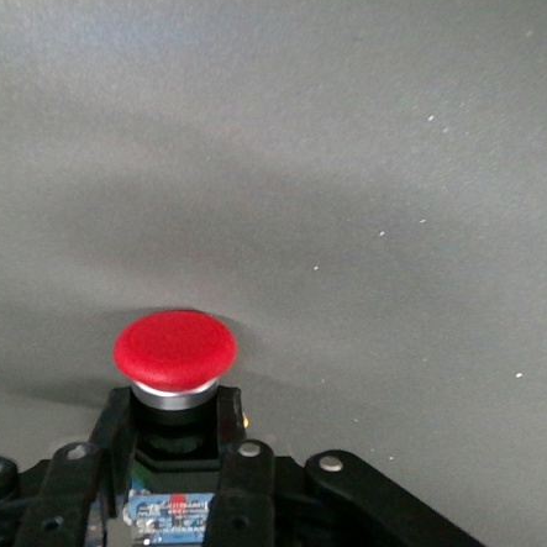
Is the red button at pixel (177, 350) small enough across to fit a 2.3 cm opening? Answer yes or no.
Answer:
No.
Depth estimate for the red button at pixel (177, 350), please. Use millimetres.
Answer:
149 mm.
